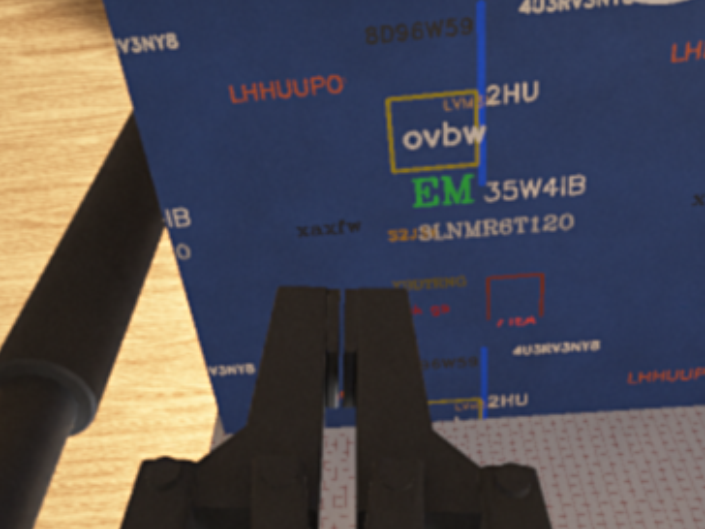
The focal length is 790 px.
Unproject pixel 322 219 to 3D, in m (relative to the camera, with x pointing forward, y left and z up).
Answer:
(0.542, 0.021, 0.031)

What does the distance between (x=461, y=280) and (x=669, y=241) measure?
14.4 centimetres

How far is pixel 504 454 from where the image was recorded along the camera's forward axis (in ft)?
2.05

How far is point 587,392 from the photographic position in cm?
63.5

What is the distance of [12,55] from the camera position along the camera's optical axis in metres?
1.19

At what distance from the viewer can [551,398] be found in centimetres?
64.0

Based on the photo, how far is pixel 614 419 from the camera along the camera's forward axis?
64.1cm

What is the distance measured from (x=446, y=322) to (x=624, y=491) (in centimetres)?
17.8

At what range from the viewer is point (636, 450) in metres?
0.61

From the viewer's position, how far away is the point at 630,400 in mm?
640

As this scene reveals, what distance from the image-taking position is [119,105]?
1235 mm

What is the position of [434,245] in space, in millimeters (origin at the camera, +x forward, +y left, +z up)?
(553, -57, 14)

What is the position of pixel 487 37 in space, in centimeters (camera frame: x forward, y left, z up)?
(46.5, -7.9, 13.4)

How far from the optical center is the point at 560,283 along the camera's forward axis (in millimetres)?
572
